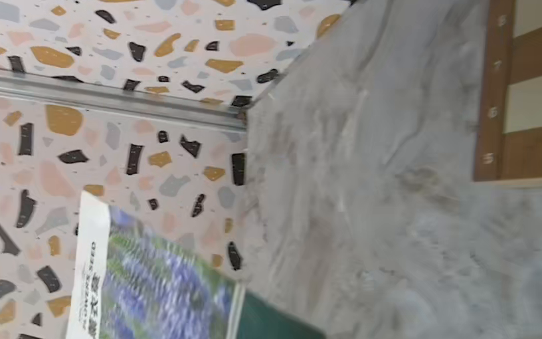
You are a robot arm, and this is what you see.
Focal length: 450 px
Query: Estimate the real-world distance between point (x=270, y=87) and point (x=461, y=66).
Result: around 354 mm
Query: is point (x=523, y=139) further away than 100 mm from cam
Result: yes
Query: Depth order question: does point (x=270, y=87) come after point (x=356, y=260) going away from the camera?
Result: yes
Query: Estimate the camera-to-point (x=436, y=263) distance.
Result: around 365 mm
